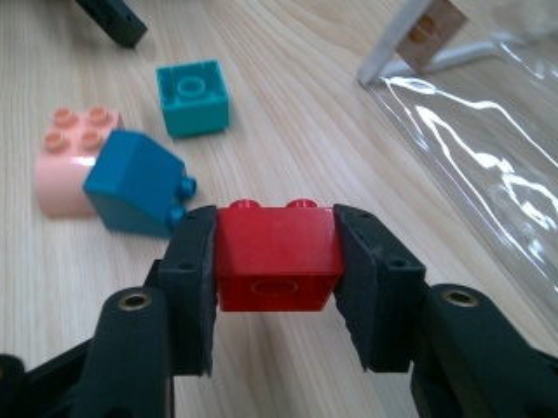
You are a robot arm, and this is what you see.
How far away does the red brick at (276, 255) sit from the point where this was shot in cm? 9.0
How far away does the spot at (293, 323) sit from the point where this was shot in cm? 14.3
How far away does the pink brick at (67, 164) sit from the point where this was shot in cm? 15.1
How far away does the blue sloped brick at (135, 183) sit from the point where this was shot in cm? 14.1
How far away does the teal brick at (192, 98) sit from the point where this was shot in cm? 17.9
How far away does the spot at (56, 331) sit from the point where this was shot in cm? 13.4
